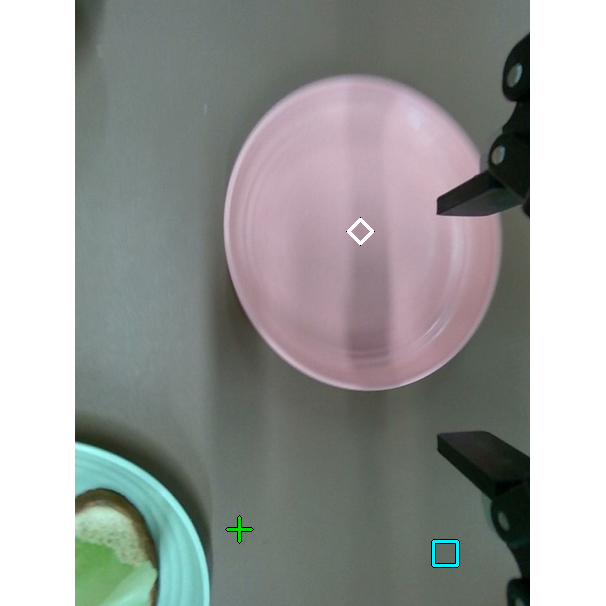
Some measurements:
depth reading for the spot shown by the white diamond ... 0.252 meters
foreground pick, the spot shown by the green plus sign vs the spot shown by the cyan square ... the spot shown by the green plus sign
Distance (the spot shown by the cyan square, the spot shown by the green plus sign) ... 0.167 meters
